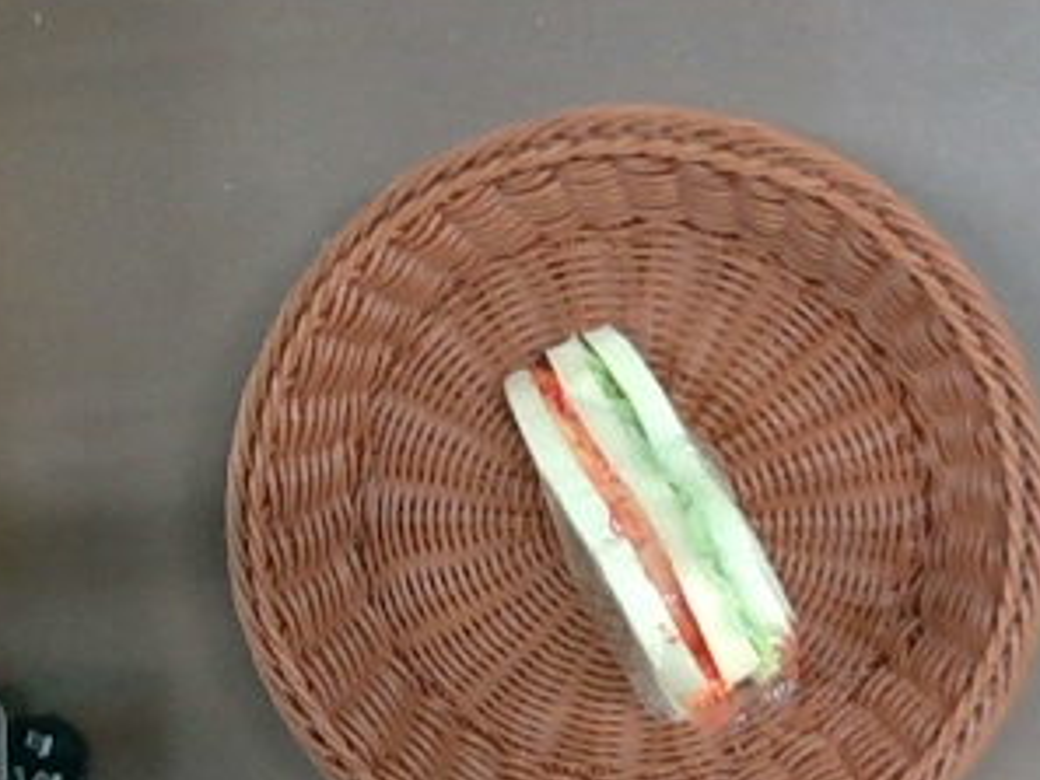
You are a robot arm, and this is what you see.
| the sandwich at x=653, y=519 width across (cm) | 5.8 |
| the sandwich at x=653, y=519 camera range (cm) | 44.9 |
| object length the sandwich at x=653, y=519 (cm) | 14.6 |
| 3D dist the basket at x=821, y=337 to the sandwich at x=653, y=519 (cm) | 11.1 |
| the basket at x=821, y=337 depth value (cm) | 50.8 |
